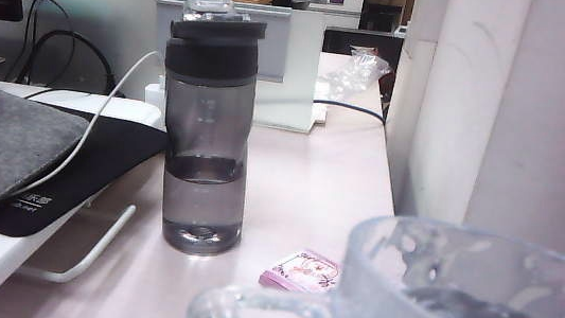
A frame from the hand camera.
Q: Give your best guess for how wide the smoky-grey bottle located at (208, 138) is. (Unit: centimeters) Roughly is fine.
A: To fit around the smoky-grey bottle located at (208, 138), the fingers should spread 6 centimeters.
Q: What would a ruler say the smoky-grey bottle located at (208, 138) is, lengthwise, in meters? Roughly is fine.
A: The span of the smoky-grey bottle located at (208, 138) along its longest direction is 0.19 meters.
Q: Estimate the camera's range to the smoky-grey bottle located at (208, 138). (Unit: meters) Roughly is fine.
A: From the lens, the smoky-grey bottle located at (208, 138) is about 0.36 meters away.
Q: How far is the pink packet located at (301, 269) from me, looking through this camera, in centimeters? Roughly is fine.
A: In this image, the depth of the pink packet located at (301, 269) is roughly 38 centimeters.
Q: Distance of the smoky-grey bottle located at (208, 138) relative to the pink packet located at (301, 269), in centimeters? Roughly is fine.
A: Going straight from the pink packet located at (301, 269) to the smoky-grey bottle located at (208, 138) covers 13 centimeters.
